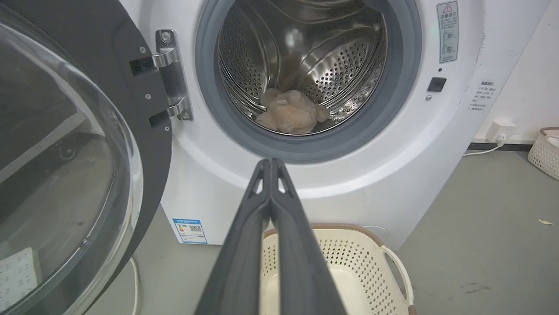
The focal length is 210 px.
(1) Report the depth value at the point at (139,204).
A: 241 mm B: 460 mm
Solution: A: 241 mm
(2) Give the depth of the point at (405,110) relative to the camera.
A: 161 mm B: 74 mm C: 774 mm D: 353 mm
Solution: D: 353 mm
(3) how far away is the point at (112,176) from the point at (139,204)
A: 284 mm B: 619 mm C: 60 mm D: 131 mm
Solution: C: 60 mm
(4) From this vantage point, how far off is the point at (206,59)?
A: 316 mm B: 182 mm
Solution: A: 316 mm
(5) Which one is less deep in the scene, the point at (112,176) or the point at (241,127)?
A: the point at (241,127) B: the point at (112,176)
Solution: B: the point at (112,176)
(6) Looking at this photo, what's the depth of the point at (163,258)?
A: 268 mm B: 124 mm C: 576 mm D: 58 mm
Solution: C: 576 mm
